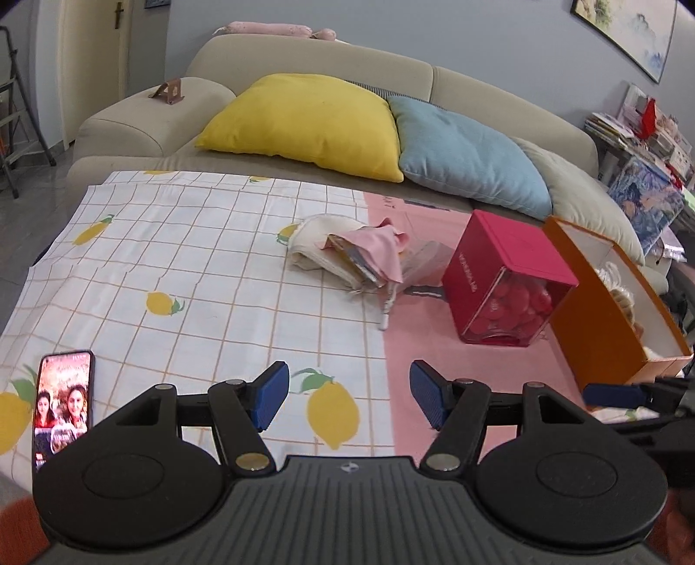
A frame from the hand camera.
Pixel [265, 440] is at a depth of 253 mm.
The distance between the lens and pixel [122, 111] is 609 mm.
Of pixel [570, 359] and pixel [603, 174], the more remote from the camera is pixel [603, 174].
Between pixel [179, 260] and pixel [418, 157], the greater distance from the camera belongs to pixel [418, 157].
The distance from the camera to pixel [415, 135] comes out to 657 mm.
As the crow flies, pixel [415, 135] to pixel [418, 157] is 84 mm.
